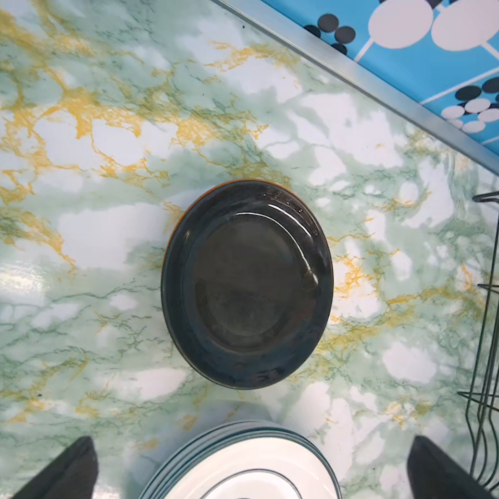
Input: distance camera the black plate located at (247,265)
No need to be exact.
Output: 271 millimetres
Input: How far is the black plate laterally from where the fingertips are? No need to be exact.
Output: 2 millimetres to the right
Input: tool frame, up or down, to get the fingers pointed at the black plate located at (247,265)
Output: down
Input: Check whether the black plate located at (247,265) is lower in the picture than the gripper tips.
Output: no
